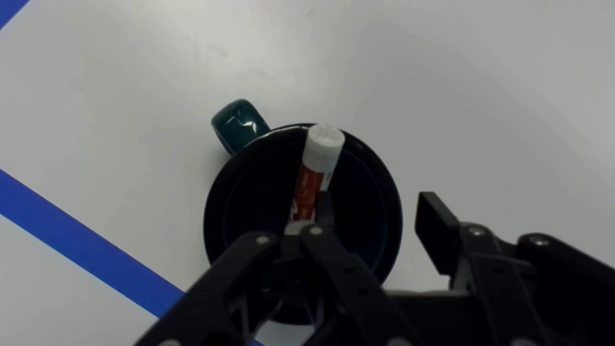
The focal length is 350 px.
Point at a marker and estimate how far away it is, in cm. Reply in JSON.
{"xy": [325, 138], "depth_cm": 17.0}
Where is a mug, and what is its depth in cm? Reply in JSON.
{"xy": [252, 188], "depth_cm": 18.5}
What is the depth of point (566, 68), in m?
0.32
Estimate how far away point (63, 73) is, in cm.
25.4
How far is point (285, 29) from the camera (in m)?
0.28
